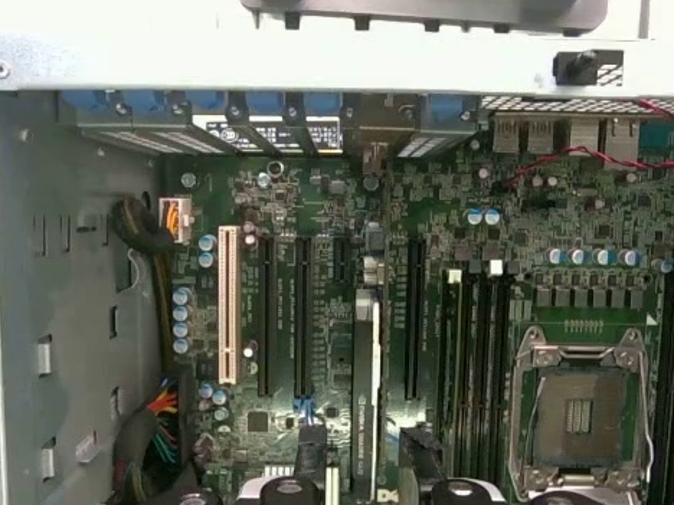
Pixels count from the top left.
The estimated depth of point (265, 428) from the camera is 0.320 meters.
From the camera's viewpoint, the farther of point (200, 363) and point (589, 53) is point (200, 363).
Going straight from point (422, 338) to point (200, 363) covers 0.125 meters.
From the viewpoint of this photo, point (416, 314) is 0.313 meters away.
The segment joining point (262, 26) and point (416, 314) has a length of 0.186 meters.
